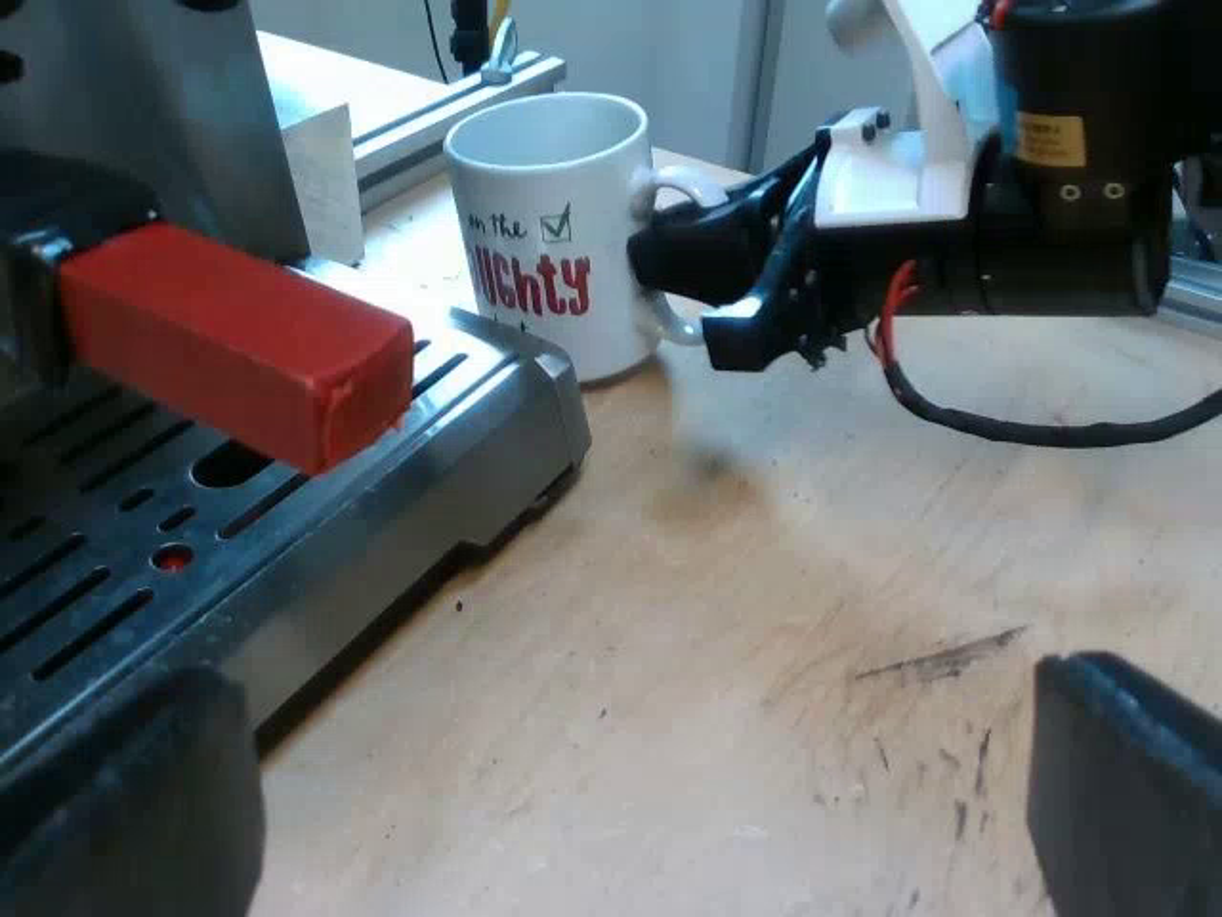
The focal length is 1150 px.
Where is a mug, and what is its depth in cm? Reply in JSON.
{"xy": [556, 230], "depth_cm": 43.6}
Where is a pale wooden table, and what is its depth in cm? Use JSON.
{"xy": [764, 633], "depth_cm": 38.1}
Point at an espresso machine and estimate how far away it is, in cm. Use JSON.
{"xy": [134, 98], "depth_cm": 35.5}
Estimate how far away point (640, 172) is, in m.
0.440
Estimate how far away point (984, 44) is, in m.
0.347
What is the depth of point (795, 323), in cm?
38.2
